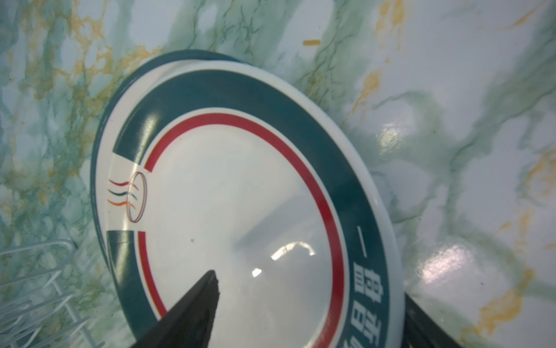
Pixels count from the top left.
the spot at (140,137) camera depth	5 in
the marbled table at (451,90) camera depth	3 in
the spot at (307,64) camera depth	4 in
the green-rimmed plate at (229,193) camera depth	4 in
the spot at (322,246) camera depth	4 in
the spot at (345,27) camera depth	4 in
